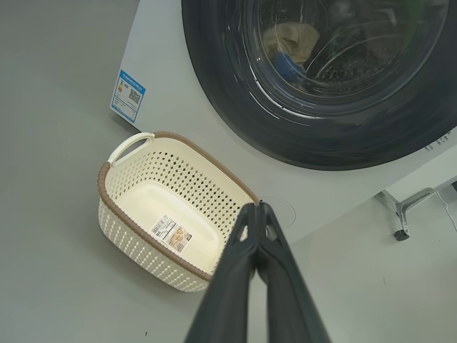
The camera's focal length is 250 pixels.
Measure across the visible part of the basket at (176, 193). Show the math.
True size ≈ 23.8 cm
Opposite edges: (132, 259), (204, 152)
Size in the image = √((204 − 132)² + (259 − 152)²) = 129 px
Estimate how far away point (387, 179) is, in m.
0.487
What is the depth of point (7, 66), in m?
0.529
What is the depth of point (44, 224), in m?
0.407
